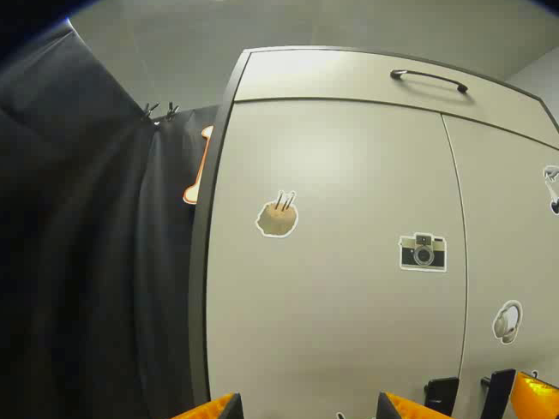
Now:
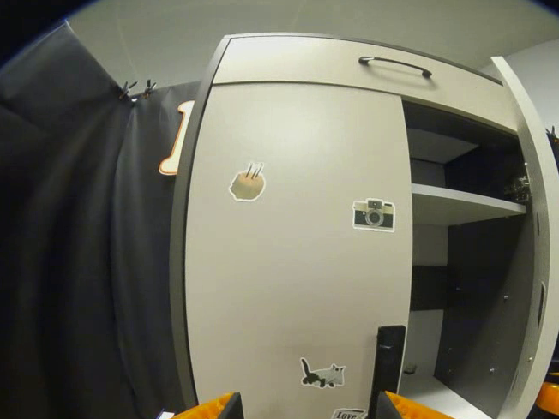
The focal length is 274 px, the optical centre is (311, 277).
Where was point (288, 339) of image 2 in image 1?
[324, 394]
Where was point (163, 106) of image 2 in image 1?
[186, 130]
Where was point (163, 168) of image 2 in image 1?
[187, 196]
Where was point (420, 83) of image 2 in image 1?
[457, 98]
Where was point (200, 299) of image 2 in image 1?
[223, 348]
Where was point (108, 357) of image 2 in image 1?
[128, 387]
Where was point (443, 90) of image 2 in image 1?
[481, 106]
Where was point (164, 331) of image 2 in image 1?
[188, 364]
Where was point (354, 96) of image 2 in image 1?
[389, 113]
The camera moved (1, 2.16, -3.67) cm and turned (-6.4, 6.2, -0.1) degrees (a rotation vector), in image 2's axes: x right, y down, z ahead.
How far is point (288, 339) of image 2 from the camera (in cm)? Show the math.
Same point in image 1: (324, 394)
Lens distortion: too large to triangulate
Estimated depth ≈ 28.3 cm
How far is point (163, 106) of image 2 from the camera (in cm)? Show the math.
Same point in image 1: (186, 130)
Lens distortion: too large to triangulate
Estimated depth ≈ 59.2 cm
